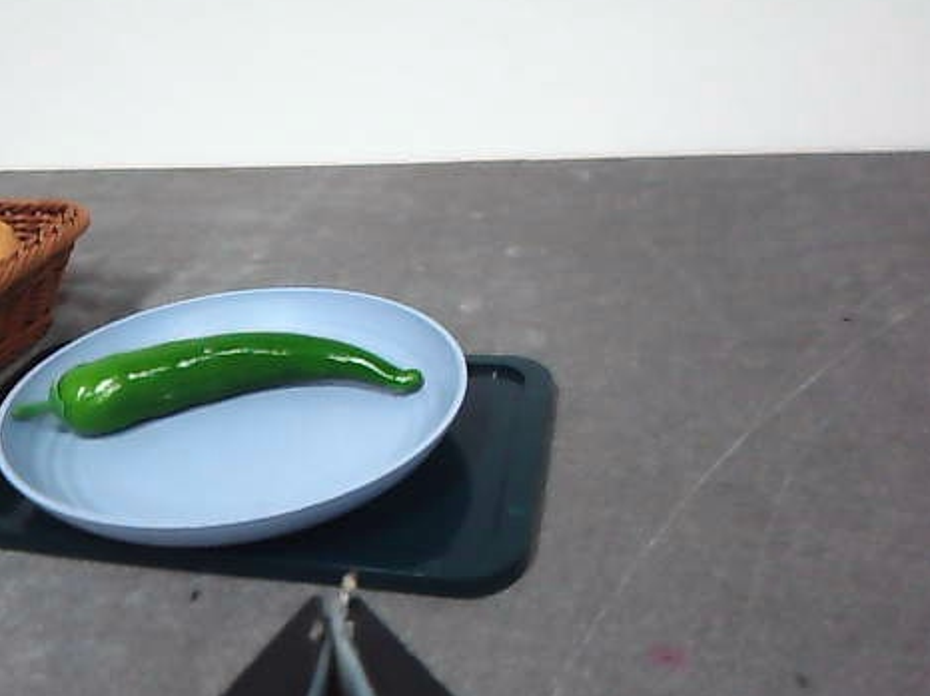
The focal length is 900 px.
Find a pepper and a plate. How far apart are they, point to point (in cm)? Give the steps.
Pepper: at (120, 389), depth ≈ 39.1 cm
Plate: at (266, 463), depth ≈ 37.3 cm
Gap across the image ≈ 7.2 cm
Depth gap = 39.1 − 37.3 = 1.8 cm
Distance = √(gap across the image² + depth gap²) = √(7.2² + 1.8²) = 7.4 cm
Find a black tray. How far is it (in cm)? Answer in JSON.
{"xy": [452, 529], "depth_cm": 32.8}
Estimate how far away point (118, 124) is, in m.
0.764
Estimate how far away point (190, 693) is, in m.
0.282
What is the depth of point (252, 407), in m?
0.412
